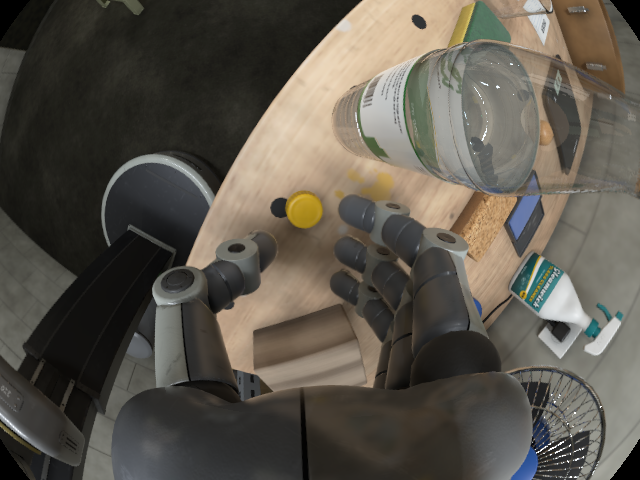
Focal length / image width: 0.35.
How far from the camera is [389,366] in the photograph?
0.078 m

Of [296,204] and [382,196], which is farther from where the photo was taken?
[382,196]

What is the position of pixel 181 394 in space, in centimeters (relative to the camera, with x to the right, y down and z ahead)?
(-3.0, 3.4, 3.5)

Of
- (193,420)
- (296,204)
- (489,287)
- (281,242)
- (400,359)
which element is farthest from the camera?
(489,287)

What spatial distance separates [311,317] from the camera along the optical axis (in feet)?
0.799

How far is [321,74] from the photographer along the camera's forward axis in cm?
15.1

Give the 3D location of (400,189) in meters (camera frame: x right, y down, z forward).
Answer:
(0.080, -0.050, 0.211)

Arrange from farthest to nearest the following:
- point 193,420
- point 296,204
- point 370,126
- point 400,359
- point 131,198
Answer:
point 131,198 → point 296,204 → point 370,126 → point 400,359 → point 193,420

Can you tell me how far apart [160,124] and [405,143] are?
1.150m

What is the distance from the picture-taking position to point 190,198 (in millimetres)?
727

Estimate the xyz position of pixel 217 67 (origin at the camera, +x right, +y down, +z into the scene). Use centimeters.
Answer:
(-45.7, -77.0, 73.4)

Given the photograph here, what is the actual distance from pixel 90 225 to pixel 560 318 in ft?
6.233

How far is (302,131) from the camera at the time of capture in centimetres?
17.0

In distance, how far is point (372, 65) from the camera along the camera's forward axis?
15.4 centimetres

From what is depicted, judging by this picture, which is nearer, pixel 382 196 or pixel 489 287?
pixel 382 196

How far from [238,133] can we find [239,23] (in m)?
0.567

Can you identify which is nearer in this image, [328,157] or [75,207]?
[328,157]

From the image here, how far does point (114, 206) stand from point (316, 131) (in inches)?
37.56

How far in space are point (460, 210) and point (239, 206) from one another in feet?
0.816

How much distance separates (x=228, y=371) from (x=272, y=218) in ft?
0.477

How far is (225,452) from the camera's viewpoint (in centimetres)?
1.9

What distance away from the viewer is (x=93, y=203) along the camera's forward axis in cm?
80.1

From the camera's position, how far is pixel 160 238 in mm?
754
